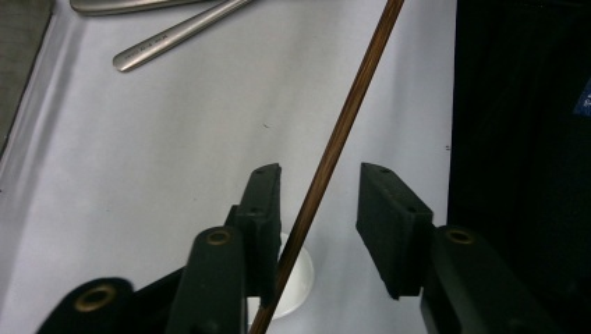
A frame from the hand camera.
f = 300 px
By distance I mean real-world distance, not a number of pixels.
Q1. Report the point-to-point distance between pixel (x=587, y=174) and pixel (x=441, y=203).
A1. The real-world distance between pixel (x=587, y=174) and pixel (x=441, y=203) is approximately 9.8 cm.

Q2. What is the Euclidean distance between pixel (x=436, y=16) and pixel (x=131, y=255)?
A2. The Euclidean distance from pixel (x=436, y=16) to pixel (x=131, y=255) measures 23.6 cm.

Q3. camera to pixel (x=340, y=301) distance pls
A3. From the lens, pixel (x=340, y=301) is about 16.3 cm away.

Q4. Could you estimate how far pixel (x=587, y=174) is from the camera?
A4. The camera sees pixel (x=587, y=174) at a depth of 18.3 cm.

Q5. How much is the distance from pixel (x=62, y=160) to pixel (x=340, y=301)?
A5. Going straight from pixel (x=62, y=160) to pixel (x=340, y=301) covers 18.3 cm.

Q6. What's the z-distance of pixel (x=131, y=255) from the camera?
A6. Looking through the camera, pixel (x=131, y=255) is about 17.0 cm away.

Q7. What's the z-distance of pixel (x=62, y=160) from the camera?
A7. The camera is separated from pixel (x=62, y=160) by 18.0 cm.

